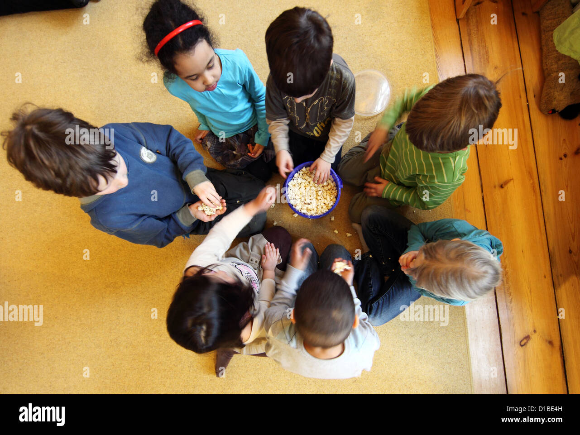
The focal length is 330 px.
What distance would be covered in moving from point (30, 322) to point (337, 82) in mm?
1787

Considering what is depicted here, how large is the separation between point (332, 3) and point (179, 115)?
3.18ft

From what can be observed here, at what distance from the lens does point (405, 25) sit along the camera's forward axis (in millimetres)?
1651

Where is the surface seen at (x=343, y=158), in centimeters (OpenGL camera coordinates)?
(25, 28, -152)

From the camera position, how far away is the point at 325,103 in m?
1.11

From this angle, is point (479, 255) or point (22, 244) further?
point (22, 244)

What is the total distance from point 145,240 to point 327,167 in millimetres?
760

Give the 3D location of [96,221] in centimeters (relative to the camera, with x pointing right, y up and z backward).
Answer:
(-64, -1, -108)

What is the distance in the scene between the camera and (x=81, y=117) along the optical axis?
5.54 feet

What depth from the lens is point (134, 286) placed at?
1589mm

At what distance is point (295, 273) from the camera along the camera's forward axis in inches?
50.8

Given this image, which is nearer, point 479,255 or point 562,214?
point 479,255

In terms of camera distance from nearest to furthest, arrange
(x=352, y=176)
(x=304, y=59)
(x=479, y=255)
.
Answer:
(x=304, y=59) < (x=479, y=255) < (x=352, y=176)

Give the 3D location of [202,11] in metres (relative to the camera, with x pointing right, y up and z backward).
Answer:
(-0.46, 1.07, -1.71)

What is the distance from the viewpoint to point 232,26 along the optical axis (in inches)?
66.9

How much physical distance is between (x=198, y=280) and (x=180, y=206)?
0.46 meters

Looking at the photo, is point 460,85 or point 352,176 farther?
point 352,176

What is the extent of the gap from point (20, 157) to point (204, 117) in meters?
0.68

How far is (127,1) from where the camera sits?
5.74 feet

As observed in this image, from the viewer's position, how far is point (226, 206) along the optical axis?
1.37 m

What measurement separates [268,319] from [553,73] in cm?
169

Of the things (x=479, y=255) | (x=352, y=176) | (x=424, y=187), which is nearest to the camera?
(x=479, y=255)

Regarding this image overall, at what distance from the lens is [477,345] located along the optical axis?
147 cm
